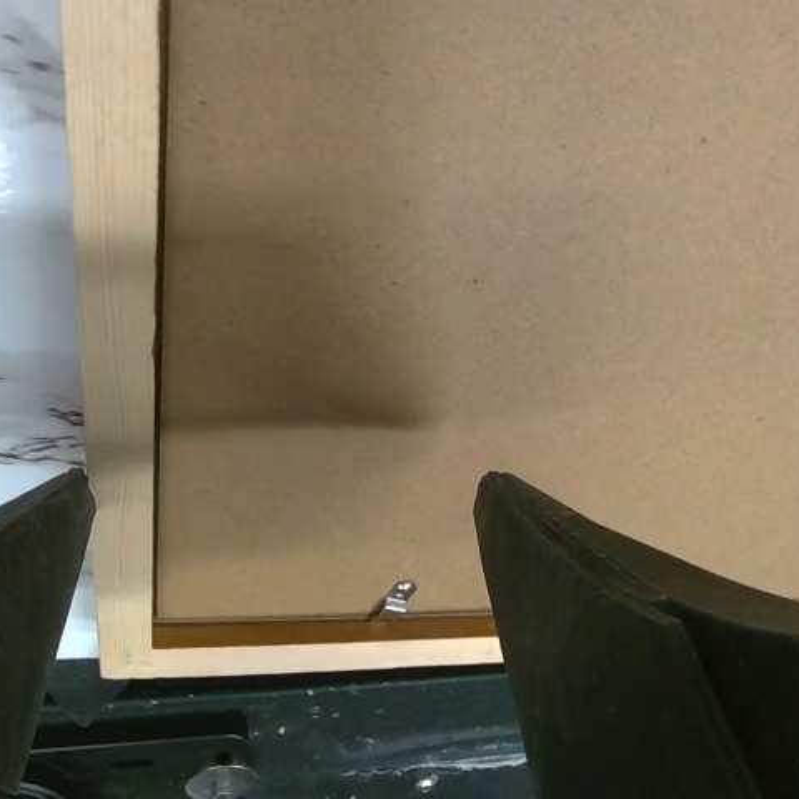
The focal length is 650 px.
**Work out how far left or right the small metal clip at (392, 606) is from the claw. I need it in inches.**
1.2 inches to the right

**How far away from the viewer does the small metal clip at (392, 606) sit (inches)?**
About 8.3 inches

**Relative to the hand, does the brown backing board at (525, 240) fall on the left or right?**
Right

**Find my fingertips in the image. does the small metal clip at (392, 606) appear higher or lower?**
Lower

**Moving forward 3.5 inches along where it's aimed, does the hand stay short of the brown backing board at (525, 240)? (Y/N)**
N

